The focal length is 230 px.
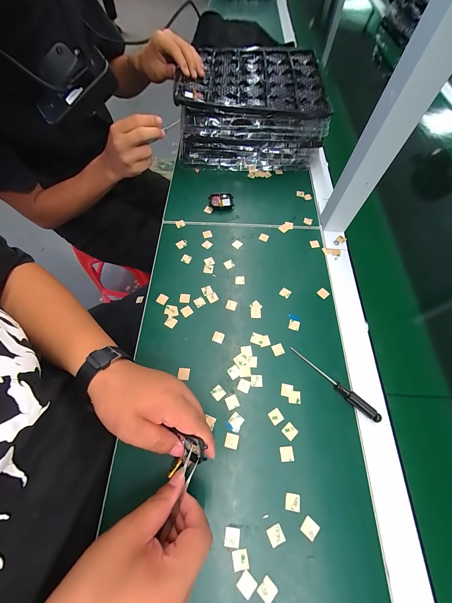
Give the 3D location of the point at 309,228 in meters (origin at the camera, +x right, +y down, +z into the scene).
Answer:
(0.159, -0.139, 0.443)

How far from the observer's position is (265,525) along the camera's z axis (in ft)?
0.823

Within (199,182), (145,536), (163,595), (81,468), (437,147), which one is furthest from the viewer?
(437,147)

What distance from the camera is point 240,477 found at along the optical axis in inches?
10.61

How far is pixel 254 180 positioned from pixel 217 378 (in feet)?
1.385

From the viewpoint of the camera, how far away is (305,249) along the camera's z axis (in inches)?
16.63

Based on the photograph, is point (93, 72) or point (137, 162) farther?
point (137, 162)

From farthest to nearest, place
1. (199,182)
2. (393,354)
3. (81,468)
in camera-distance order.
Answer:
(393,354) → (199,182) → (81,468)

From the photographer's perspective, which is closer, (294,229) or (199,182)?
(294,229)

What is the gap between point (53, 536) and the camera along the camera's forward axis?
20.2 centimetres

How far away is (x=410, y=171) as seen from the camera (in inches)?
38.89

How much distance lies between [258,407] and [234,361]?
6.7cm

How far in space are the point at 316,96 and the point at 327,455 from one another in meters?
0.617

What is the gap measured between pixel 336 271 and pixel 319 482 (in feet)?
0.989

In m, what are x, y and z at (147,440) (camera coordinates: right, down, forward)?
(-0.078, 0.137, 0.230)

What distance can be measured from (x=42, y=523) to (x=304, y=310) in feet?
1.209

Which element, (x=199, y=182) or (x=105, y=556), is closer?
(x=105, y=556)

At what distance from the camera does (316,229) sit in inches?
17.33

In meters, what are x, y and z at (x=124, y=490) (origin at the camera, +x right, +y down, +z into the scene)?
(-0.115, 0.214, 0.264)

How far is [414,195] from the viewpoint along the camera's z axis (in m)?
1.068

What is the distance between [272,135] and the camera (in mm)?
455

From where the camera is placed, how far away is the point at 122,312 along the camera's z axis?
0.478 m

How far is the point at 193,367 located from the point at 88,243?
1.938ft
